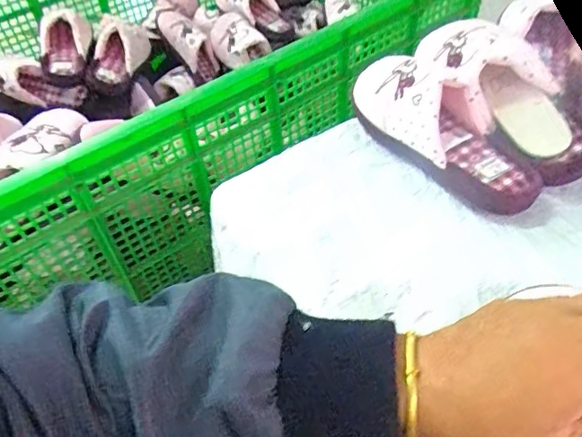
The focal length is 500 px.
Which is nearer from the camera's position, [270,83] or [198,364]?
[198,364]

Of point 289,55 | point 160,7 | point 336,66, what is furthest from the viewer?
point 160,7

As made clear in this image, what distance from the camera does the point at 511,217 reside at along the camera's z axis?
1.527ft

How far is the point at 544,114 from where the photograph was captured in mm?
501

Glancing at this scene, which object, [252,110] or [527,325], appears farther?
[252,110]

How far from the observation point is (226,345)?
0.855 feet

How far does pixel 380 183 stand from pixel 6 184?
1.309ft

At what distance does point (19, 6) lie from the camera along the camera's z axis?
1.008 meters

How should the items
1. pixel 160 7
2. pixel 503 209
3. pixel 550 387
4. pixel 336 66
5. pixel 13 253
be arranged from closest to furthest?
pixel 550 387 < pixel 503 209 < pixel 13 253 < pixel 336 66 < pixel 160 7

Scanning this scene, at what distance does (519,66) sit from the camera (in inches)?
19.53

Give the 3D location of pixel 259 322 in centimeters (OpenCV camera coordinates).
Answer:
(-1.7, 5.6, 26.9)

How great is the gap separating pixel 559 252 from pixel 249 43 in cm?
82.2

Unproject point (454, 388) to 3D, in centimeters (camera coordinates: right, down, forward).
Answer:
(8.0, 8.3, 24.5)

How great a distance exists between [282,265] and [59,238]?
1.093ft

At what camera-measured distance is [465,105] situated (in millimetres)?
502

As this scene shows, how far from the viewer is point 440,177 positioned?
0.501 m

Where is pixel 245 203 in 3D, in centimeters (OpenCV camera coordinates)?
(-4.6, -1.5, 50.7)

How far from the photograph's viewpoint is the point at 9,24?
995 millimetres

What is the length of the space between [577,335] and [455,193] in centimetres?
25.5

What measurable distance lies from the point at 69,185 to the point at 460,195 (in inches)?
17.22

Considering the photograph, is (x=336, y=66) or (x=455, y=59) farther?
(x=336, y=66)

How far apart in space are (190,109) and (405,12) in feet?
1.292

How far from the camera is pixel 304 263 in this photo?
0.448 meters
